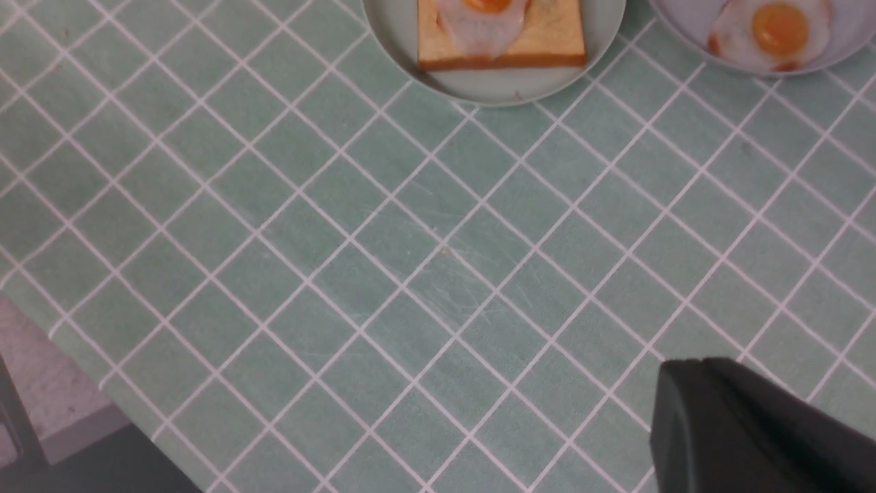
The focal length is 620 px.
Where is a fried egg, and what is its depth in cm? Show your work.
Position in the image: (770, 33)
Edges: (710, 35), (829, 35)
Apparent span = 829 - 710 = 119 px
Actual span ≈ 8.7 cm
Distance = focal length × actual span / apparent span = 620 × 8.7 / 119 = 45.3 cm
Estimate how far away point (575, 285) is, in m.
0.418
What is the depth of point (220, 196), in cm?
43.1
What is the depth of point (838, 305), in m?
0.415
